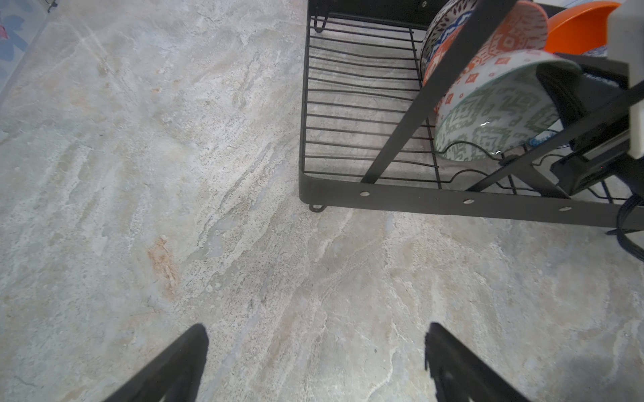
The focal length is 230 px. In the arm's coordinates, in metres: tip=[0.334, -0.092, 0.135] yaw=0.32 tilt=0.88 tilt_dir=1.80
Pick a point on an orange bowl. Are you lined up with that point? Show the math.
Orange bowl: at (578, 25)
Going straight down, the gripper lands at: (303, 319)
Error right in the image ~ 0.305 m
Error up in the image ~ 0.287 m
Image right, in the arm's axes = (cos(yaw), sin(yaw)) = (cos(0.32), sin(0.32)) = (0.949, 0.315)
Image up, in the arm's axes = (-sin(yaw), cos(yaw)) = (-0.315, 0.949)
Move = error right * image right + error up * image up = 0.305 * (0.949, 0.315) + 0.287 * (-0.315, 0.949) = (0.199, 0.368) m
Target = tip + move = (0.334, -0.092) + (0.199, 0.368) = (0.533, 0.276) m
Length of the move = sqrt(0.199**2 + 0.368**2) = 0.418 m
Lined up (within 0.02 m)? 0.418 >= 0.02, so no
